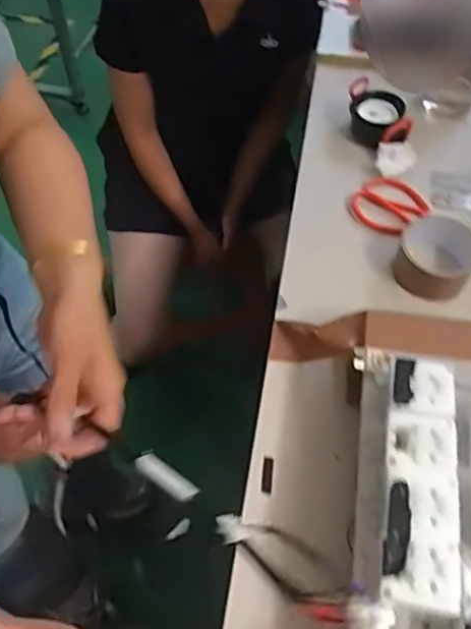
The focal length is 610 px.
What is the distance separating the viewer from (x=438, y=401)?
1.665ft

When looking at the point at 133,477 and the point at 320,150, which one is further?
the point at 133,477

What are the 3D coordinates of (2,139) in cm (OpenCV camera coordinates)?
(-21.8, -16.4, 54.5)

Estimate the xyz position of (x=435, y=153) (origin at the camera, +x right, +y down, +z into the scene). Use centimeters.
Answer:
(27.1, -22.0, 82.4)

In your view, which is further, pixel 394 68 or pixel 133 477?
pixel 133 477

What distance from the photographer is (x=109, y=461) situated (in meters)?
1.43

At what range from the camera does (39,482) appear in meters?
1.31

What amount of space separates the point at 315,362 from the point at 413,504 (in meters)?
0.20

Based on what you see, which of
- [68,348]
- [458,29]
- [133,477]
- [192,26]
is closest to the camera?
[68,348]

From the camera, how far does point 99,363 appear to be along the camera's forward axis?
44.3 centimetres

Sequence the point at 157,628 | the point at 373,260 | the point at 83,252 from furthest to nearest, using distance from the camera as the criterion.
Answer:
the point at 157,628 > the point at 373,260 > the point at 83,252

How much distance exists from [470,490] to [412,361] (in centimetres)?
10.8

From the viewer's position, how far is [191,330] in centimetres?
142.5

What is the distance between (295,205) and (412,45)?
0.40 m

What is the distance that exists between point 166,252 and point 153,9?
0.48 meters

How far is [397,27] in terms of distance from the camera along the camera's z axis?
914 millimetres

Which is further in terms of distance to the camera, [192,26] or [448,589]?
[192,26]

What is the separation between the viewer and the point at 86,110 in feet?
7.62

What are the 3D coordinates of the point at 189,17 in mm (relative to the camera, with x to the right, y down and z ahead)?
(-81, -524, 1027)

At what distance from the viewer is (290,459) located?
1.977 ft

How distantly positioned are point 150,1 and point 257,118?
1.043 ft

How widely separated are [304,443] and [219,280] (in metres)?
0.77

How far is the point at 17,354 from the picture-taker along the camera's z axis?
82.5 centimetres
